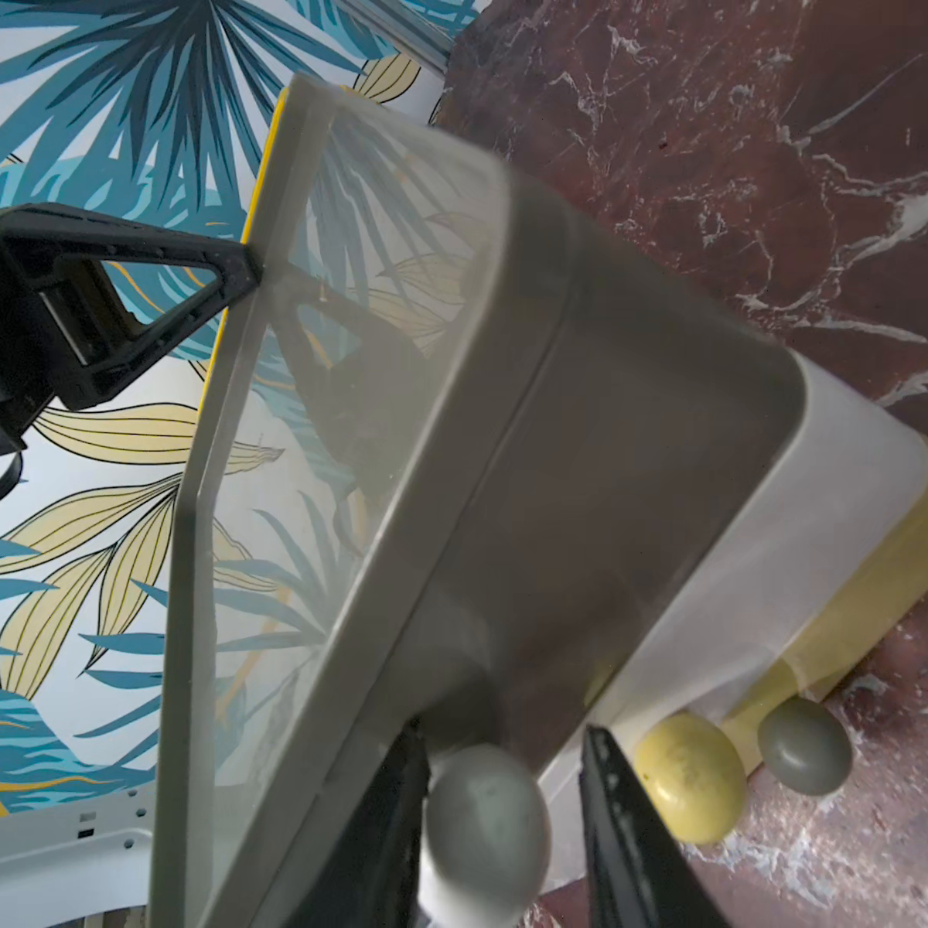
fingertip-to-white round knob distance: 0.015 m
